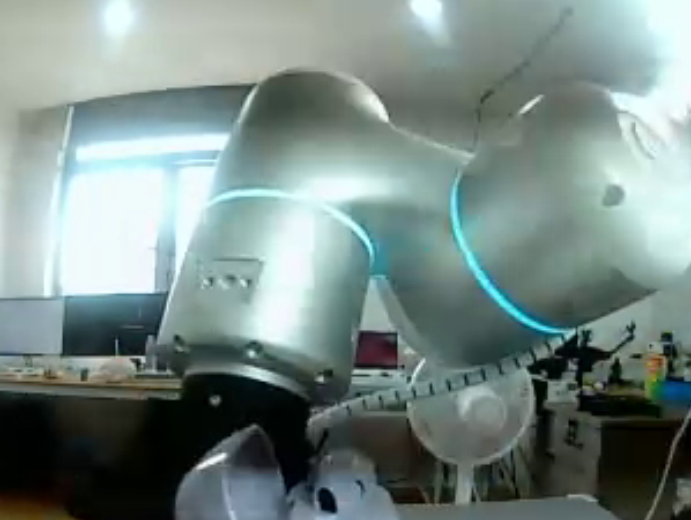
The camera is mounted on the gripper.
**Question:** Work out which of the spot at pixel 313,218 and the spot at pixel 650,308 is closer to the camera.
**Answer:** The spot at pixel 313,218

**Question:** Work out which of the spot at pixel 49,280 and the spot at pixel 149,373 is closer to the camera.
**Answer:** The spot at pixel 149,373

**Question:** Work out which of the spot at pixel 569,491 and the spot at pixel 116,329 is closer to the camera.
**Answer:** The spot at pixel 569,491

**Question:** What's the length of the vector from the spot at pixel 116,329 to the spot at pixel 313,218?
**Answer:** 2.59 m

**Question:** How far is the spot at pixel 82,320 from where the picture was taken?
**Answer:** 2.45 m

